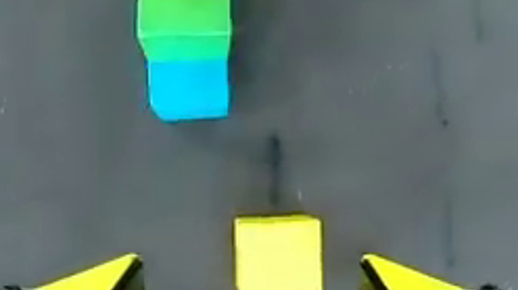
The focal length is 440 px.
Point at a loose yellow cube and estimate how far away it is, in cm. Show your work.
Pixel: (278, 259)
Edges: (234, 258), (322, 258)
Apparent size = 322 - 234 = 88 px
Real size ≈ 3.2 cm
Distance from the camera = focal length × real size / apparent size = 440 × 3.2 / 88 = 16.0 cm
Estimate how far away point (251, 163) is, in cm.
18.9
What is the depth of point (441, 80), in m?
0.20
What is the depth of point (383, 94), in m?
0.20
